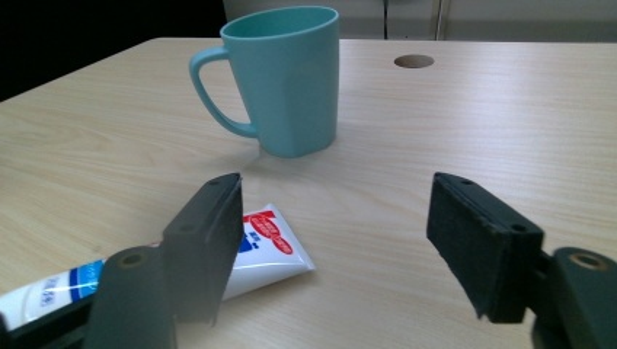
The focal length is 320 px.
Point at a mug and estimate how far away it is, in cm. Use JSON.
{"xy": [280, 48], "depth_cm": 20.3}
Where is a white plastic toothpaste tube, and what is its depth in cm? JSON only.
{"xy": [272, 258], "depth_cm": 17.0}
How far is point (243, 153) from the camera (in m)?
0.283
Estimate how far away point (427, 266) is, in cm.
17.4
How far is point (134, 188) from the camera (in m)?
0.261
